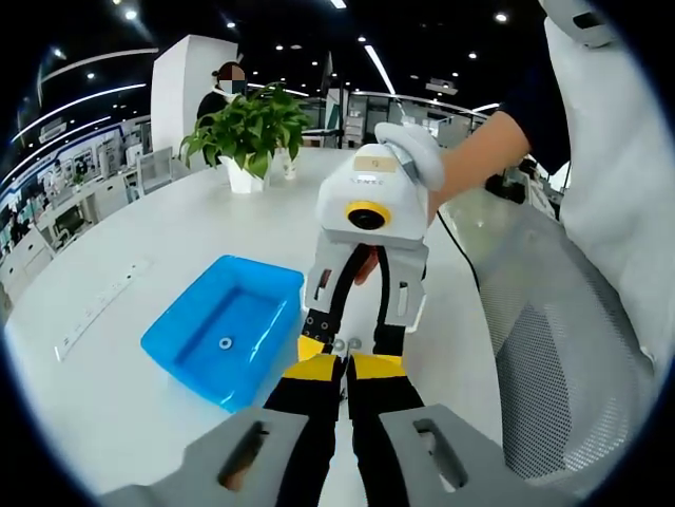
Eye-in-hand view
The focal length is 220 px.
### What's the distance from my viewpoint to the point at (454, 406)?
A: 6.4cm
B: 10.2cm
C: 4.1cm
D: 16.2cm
D

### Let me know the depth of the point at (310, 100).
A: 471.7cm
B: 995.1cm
A

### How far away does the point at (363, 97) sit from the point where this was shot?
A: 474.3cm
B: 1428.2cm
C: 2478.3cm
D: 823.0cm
A

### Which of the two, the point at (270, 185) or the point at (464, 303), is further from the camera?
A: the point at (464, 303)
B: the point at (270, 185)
B

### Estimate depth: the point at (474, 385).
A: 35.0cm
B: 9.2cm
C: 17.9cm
C

